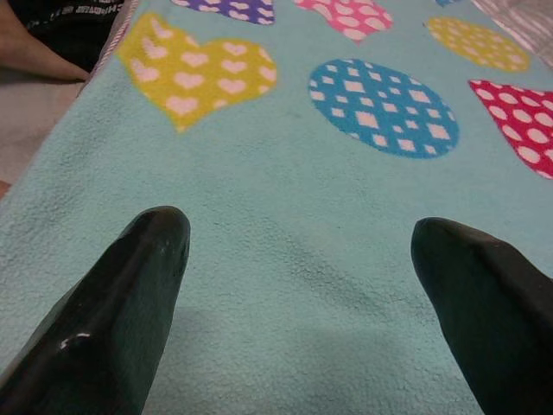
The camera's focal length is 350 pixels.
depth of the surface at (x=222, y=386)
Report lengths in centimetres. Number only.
12.9
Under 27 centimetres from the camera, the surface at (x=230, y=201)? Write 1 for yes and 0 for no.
1
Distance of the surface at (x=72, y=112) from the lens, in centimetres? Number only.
19.4
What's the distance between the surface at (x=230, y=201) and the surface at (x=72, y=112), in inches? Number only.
4.0
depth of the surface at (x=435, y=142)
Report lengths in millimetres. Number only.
272
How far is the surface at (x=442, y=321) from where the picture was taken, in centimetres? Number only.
8.8
